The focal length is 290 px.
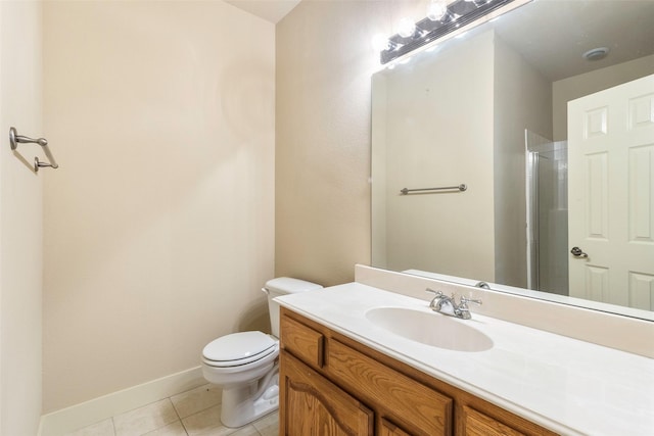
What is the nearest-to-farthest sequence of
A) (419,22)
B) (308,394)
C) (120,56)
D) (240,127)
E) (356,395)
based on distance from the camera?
1. (356,395)
2. (308,394)
3. (419,22)
4. (120,56)
5. (240,127)

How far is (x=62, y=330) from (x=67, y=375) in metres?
0.25

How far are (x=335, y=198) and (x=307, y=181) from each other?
1.01 feet

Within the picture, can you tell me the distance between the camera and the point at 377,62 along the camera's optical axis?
5.10ft

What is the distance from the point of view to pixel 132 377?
5.82ft

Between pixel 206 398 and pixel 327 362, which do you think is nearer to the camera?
pixel 327 362

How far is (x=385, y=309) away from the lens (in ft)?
3.92

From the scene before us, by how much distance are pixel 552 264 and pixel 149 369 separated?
219 centimetres

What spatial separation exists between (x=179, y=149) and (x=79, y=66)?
620 mm

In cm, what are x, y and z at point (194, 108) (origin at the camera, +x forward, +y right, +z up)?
(195, -88, 73)

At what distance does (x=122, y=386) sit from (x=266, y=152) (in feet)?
5.78

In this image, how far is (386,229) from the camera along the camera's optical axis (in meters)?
1.57

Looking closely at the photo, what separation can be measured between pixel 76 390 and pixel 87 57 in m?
1.83

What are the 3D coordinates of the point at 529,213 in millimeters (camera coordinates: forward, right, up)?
(1085, 747, 15)

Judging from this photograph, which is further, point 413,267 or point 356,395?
point 413,267

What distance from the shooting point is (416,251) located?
1.44 m

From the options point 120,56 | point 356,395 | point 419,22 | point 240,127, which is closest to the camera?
point 356,395

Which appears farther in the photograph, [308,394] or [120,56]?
[120,56]

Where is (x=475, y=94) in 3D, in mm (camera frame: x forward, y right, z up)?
(1231, 621, 517)

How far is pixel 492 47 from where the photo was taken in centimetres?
119

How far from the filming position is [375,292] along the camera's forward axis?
1409mm

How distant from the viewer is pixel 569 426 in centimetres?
52

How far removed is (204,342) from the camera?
2029mm
